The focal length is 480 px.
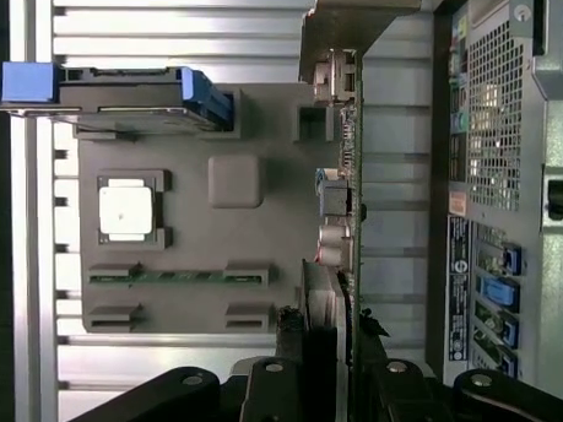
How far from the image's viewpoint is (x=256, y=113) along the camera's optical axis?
396 millimetres

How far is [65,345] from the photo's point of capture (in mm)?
431

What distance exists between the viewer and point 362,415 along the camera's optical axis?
0.404ft

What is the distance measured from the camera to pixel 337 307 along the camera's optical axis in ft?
0.44

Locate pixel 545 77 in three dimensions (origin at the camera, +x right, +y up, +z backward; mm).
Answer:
(135, 68, -237)

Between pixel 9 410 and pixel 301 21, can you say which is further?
pixel 9 410

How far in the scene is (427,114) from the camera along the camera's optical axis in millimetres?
394

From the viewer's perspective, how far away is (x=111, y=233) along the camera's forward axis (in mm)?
396

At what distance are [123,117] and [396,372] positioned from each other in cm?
22.5

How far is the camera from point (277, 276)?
408 millimetres

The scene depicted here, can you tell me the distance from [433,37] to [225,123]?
0.18 meters

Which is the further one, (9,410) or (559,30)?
(9,410)

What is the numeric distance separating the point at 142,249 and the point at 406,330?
23.0 centimetres

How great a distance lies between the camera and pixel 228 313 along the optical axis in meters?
0.39

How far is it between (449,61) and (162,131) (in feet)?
0.75

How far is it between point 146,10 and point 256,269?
234 mm

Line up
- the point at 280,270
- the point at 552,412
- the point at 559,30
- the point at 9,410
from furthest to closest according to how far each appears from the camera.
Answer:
1. the point at 9,410
2. the point at 280,270
3. the point at 559,30
4. the point at 552,412

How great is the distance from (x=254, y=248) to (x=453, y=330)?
0.18 metres

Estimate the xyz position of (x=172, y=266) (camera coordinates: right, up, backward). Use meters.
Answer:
(-0.090, -0.046, -0.410)

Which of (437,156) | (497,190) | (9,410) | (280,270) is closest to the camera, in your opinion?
(497,190)

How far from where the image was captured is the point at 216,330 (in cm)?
41.0

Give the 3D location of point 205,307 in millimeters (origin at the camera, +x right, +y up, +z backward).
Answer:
(-63, -80, -411)

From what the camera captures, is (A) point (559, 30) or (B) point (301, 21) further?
(B) point (301, 21)
